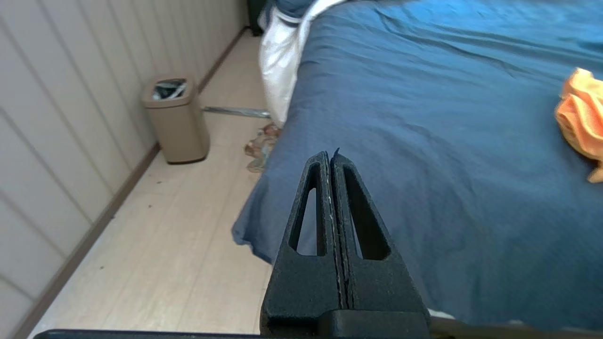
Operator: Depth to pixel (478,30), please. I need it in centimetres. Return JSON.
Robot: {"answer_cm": 66.8}
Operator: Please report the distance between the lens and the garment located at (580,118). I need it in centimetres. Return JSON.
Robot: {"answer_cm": 37.0}
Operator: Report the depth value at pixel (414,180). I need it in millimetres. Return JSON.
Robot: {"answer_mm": 368}
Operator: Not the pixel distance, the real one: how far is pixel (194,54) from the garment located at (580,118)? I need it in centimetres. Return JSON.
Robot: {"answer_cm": 145.2}
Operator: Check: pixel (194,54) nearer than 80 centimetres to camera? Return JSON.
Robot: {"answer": false}
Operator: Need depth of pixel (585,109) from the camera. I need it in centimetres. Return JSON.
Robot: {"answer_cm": 37.5}
